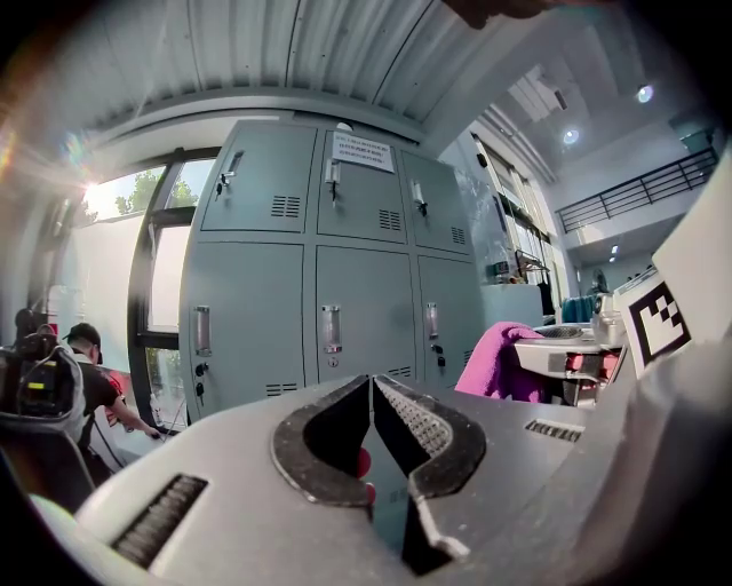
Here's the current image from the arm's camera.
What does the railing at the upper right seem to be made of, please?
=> The railing seems to be made of dark metal.
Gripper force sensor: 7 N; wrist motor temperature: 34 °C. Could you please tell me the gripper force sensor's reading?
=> The gripper force sensor reads 7 N.
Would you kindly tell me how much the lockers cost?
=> Sorry, I can't tell from a photo.
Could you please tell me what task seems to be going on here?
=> A gripper is being held up in front of some lockers, but it's not clear what it is about to do.
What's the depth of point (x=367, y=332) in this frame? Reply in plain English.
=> 16.3 in or so.
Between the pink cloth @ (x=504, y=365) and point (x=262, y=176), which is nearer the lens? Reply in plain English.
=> the pink cloth @ (x=504, y=365)
